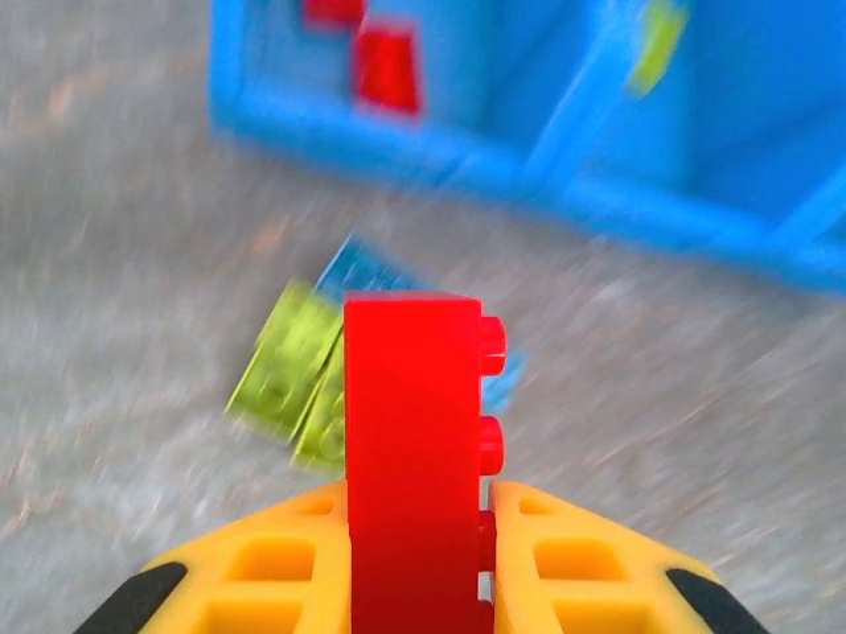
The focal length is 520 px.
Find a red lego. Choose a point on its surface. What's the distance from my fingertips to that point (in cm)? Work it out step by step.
Where the fingertips would meet: at (423, 510), depth ≈ 9.4 cm
Red lego: at (421, 349), depth ≈ 6.8 cm
Forward = object depth - fingertip depth = 6.8 - 9.4 = -2.6 cm
Right of the fingertips ≈ -0.1 cm
Down from the fingertips ≈ -3.1 cm
Straight-line distance = sqrt(forward^2 + right^2 + down^2) = sqrt((-2.6)^2 + (-0.1)^2 + (-3.1)^2) = 4.0 cm
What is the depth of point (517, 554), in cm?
6.7
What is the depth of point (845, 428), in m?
0.362
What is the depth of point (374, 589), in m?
0.060
